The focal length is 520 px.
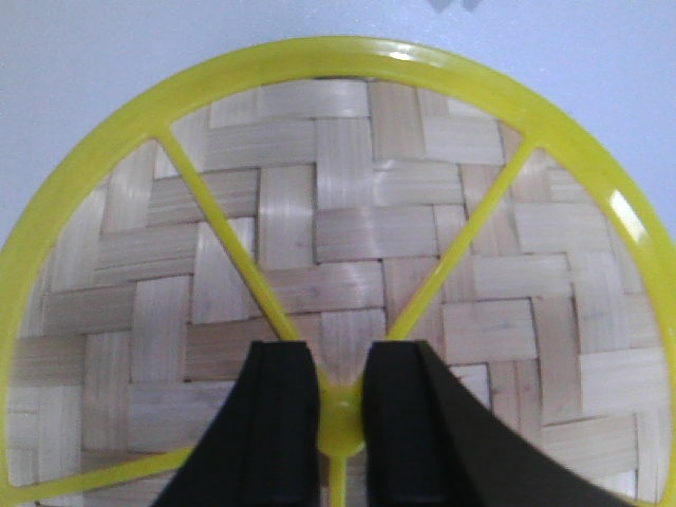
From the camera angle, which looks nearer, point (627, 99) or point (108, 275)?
point (108, 275)

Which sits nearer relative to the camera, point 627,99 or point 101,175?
point 101,175

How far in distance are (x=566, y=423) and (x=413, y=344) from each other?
0.057 meters

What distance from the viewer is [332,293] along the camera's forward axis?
0.449ft

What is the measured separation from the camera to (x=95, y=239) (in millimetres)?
148

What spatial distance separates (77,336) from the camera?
14.1 centimetres

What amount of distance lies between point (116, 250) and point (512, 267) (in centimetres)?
11.0

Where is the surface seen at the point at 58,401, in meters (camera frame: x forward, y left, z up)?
(0.139, 0.073, -0.042)

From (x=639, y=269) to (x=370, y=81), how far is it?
97 mm

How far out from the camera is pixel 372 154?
151mm

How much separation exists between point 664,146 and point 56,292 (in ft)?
1.076

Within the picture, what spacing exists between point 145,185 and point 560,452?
0.134 meters

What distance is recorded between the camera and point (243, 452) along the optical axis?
7.9cm

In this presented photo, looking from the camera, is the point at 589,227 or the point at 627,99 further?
the point at 627,99

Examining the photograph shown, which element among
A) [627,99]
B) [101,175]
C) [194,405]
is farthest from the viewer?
[627,99]

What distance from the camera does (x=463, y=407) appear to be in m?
0.085

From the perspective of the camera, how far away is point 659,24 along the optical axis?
1.069 feet

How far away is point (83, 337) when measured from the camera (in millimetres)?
140

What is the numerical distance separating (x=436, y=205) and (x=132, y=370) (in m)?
0.093

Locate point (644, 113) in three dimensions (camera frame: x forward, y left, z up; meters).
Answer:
(0.315, -0.186, 0.077)

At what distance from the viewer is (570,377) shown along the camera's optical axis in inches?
5.52

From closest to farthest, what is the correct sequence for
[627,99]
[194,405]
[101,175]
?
[194,405] < [101,175] < [627,99]

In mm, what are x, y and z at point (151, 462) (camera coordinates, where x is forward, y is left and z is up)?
(130, 45, -55)
